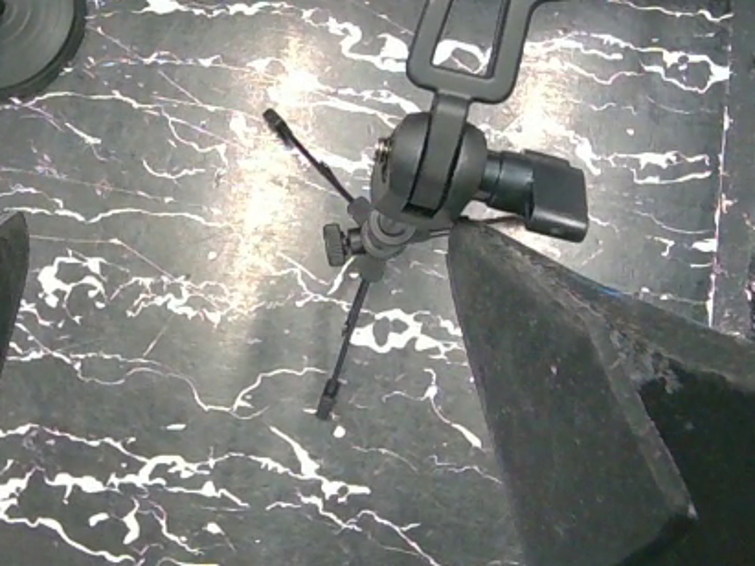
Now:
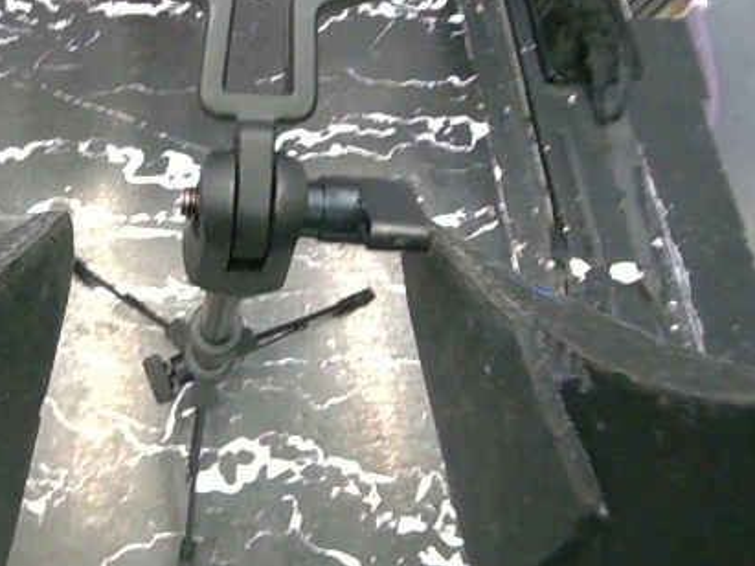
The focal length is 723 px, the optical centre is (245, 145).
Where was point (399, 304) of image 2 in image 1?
hidden
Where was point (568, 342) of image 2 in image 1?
on the gripper
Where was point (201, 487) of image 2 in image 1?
[354, 340]
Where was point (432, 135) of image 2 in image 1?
[663, 68]
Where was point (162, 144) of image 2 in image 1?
[381, 25]
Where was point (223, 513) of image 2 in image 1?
[368, 367]
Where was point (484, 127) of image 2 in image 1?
[724, 71]
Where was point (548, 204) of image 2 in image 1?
out of view
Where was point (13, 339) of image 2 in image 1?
on the gripper
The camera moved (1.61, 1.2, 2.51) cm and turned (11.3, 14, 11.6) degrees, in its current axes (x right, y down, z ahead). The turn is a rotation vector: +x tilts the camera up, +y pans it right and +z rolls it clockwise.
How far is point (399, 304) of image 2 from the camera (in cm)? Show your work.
Same point in image 1: hidden, so can't triangulate
Depth ≈ 42.1 cm
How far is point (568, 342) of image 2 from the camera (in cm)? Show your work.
Same point in image 1: it moves with the camera, so can't triangulate
Depth ≈ 8.2 cm
